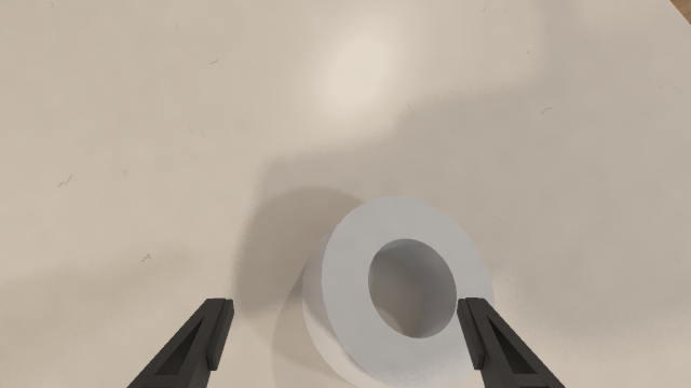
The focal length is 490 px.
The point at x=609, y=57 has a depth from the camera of 11.5 inches.
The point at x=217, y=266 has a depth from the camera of 6.0 inches.
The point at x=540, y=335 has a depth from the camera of 7.5 inches.
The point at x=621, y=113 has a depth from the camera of 10.8 inches.
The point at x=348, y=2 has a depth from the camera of 8.8 inches.
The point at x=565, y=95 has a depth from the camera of 10.2 inches.
